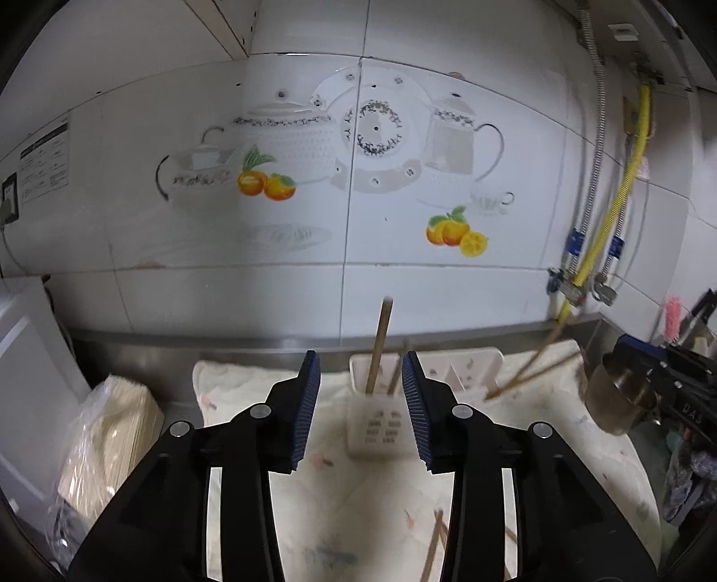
The cloth at (x=251, y=394) lies at roughly 33.5 centimetres from the camera.
Of the point at (x=354, y=400) and the point at (x=238, y=280), the one sitting further away is the point at (x=238, y=280).
Of the point at (x=208, y=83) and the point at (x=199, y=274), the camera is farther from the point at (x=199, y=274).
In this image, the depth of the utensil holder at (x=381, y=430) is roughly 28.3 centimetres.
The estimated depth of the point at (x=136, y=333) from the camera is 31.6 centimetres.
Measured from the camera, the point at (x=225, y=412) is 32.7 centimetres away.
Looking through the camera, the point at (x=294, y=188) is about 28.1 centimetres away.
